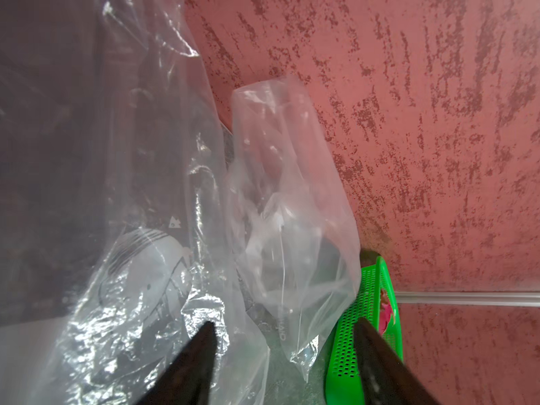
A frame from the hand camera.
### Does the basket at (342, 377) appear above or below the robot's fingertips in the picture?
In the picture, the basket at (342, 377) is below the robot's fingertips.

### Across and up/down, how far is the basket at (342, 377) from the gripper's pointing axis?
You'd move 10 cm to the right and 36 cm down.

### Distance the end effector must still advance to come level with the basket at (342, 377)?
17 cm in the pointing direction.

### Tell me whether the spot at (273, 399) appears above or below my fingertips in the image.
The spot at (273, 399) appears below the fingertips in the image.

